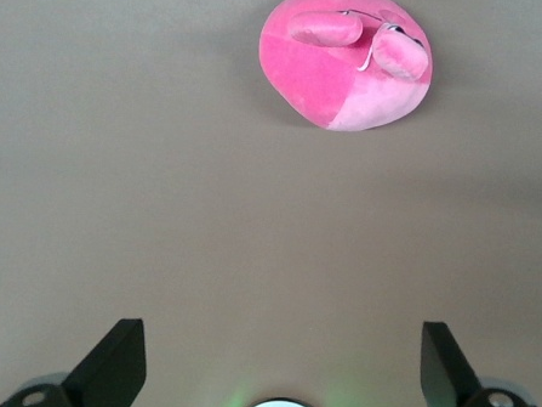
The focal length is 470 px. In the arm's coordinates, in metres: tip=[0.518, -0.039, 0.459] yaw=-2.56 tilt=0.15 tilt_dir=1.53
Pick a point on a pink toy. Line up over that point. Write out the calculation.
Pink toy: pixel (346, 60)
Spot straight below the gripper: (334, 149)
Gap right in the image: about 0.018 m
Gap up in the image: about 0.108 m
Image right, in the arm's axes = (cos(yaw), sin(yaw)) = (cos(-2.56), sin(-2.56)) = (-0.836, -0.549)
Image up, in the arm's axes = (-sin(yaw), cos(yaw)) = (0.549, -0.836)
Move = gap right * image right + gap up * image up = 0.018 * (-0.836, -0.549) + 0.108 * (0.549, -0.836) = (0.044, -0.100) m
Goal = tip + move = (0.518, -0.039) + (0.044, -0.100) = (0.562, -0.139) m
Distance to move = sqrt(0.044^2 + (-0.100)^2) = 0.109 m
Lined up before moving (within 0.02 m)? 0.109 >= 0.02, so no
